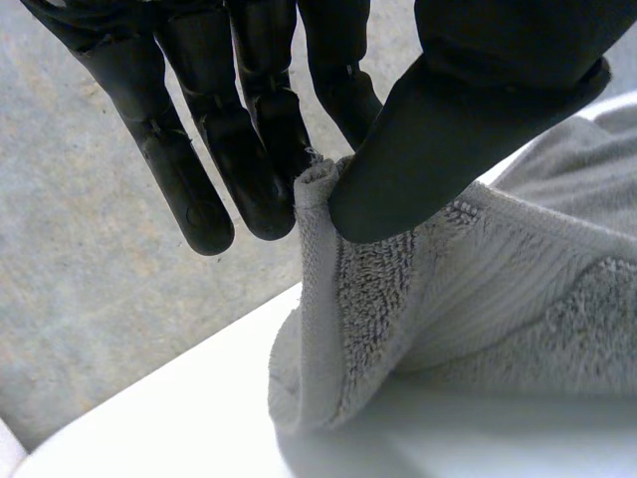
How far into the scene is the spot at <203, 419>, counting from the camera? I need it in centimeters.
around 39.4 centimeters
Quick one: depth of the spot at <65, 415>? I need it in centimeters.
around 56.2 centimeters
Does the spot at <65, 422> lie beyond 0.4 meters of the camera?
yes
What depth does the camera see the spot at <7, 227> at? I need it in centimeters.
around 53.6 centimeters
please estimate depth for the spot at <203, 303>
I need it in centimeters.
around 62.2 centimeters
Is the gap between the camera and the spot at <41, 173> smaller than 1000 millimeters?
yes
